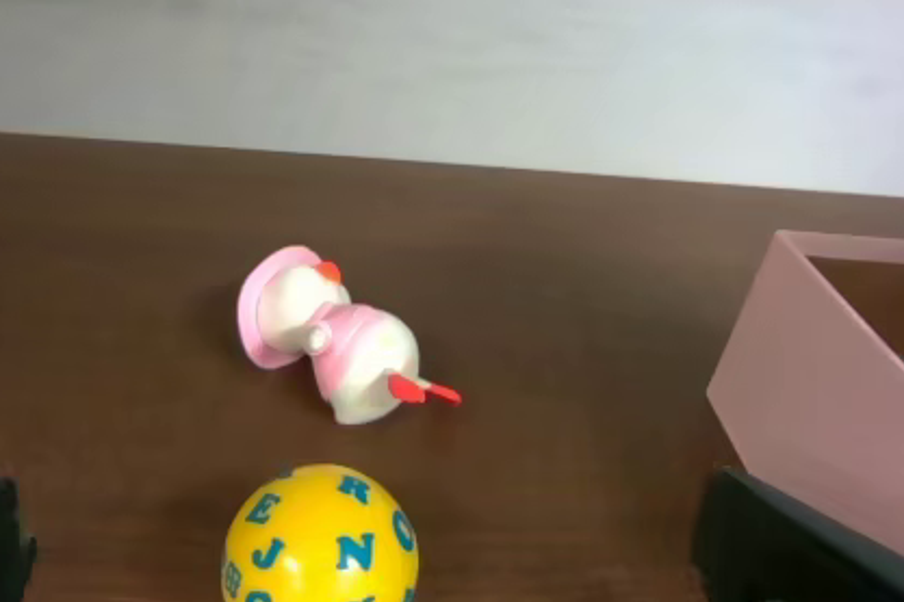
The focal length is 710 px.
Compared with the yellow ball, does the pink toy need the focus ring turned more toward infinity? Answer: yes
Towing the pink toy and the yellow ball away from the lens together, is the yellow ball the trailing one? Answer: yes
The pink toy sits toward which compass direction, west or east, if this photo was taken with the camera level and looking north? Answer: west
